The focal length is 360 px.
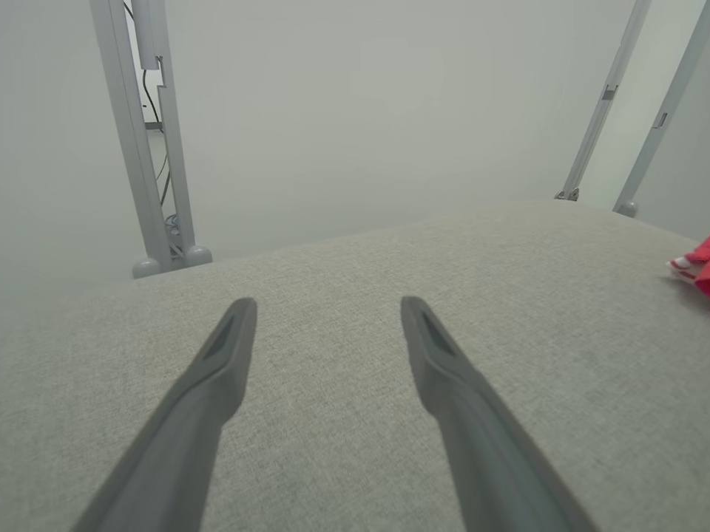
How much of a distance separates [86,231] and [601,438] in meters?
0.59

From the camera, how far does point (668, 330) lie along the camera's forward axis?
26.5 centimetres

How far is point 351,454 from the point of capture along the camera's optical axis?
152 millimetres

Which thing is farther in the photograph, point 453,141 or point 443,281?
point 453,141

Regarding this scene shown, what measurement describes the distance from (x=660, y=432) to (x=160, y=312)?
29.6 centimetres

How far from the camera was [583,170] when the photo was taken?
102.4cm

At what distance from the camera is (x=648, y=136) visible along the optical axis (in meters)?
0.91

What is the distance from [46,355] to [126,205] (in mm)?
354

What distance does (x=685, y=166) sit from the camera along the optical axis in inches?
33.81

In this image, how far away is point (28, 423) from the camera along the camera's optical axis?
0.15 meters

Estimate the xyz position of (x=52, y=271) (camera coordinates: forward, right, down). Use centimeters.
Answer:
(46.7, -41.8, 0.7)

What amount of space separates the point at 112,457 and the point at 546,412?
0.20 meters

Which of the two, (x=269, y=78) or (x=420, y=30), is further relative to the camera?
(x=420, y=30)

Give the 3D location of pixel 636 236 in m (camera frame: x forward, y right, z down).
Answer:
(0.447, 0.340, -0.035)

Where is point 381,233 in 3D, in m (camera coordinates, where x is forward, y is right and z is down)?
(0.404, 0.029, -0.036)

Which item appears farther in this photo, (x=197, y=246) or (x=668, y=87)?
(x=668, y=87)

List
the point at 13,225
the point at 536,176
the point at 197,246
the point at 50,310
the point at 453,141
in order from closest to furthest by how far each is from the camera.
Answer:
the point at 50,310, the point at 13,225, the point at 197,246, the point at 453,141, the point at 536,176

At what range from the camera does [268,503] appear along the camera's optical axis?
131 millimetres

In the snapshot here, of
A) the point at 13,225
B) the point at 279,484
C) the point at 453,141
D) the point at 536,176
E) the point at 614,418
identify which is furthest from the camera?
the point at 536,176

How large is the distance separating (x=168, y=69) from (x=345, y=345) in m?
0.45

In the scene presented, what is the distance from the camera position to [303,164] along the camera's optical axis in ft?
2.00

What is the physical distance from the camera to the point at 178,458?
5.9 cm

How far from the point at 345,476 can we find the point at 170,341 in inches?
5.09
